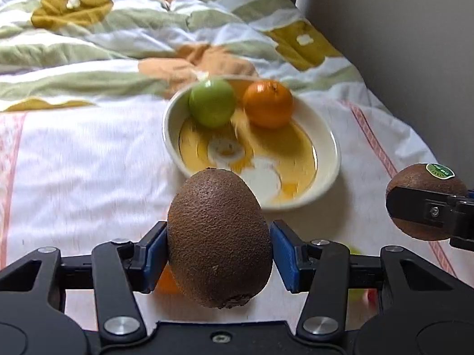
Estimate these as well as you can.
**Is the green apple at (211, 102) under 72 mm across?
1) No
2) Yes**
2)

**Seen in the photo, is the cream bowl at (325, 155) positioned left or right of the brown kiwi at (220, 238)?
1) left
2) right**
2)

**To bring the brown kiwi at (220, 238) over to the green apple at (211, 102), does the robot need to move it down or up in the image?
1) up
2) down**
1)

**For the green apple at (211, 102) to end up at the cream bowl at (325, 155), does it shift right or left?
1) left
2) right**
2)

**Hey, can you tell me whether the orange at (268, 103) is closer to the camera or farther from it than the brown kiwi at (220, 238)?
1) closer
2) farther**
2)

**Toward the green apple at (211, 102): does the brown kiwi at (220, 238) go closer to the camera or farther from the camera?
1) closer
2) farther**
2)

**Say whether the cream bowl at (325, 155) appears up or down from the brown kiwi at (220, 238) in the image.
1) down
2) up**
2)

